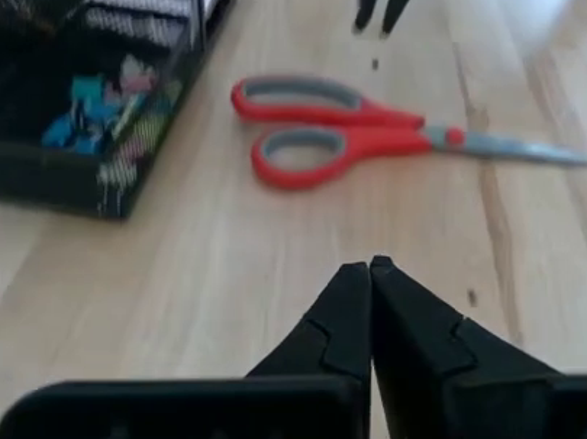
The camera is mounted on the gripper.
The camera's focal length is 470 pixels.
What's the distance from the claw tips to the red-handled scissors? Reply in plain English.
I'd put it at 5.9 inches.
